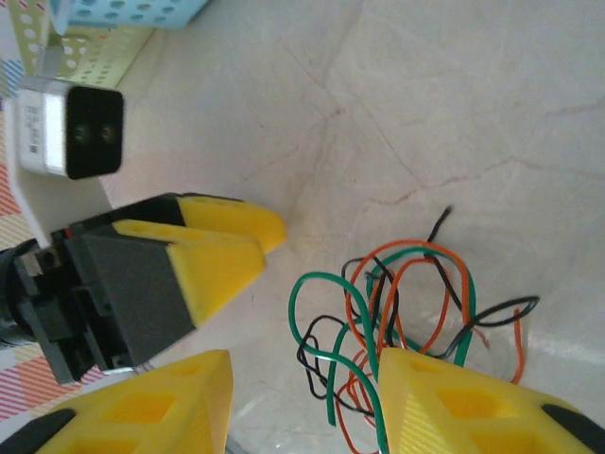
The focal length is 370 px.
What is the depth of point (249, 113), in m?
0.236
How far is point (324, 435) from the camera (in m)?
0.245
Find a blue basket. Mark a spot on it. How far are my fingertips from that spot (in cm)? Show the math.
Where the fingertips would meet: pixel (304, 368), depth ≈ 9.3 cm
Blue basket: pixel (70, 16), depth ≈ 20.4 cm
Ahead = object depth - fingertip depth = 20.4 - 9.3 = 11.1 cm
Right of the fingertips ≈ -12.8 cm
Down from the fingertips ≈ -15.3 cm
Straight-line distance = sqrt(ahead^2 + right^2 + down^2) = sqrt(11.1^2 + (-12.8)^2 + (-15.3)^2) = 22.8 cm
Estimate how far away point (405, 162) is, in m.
0.158
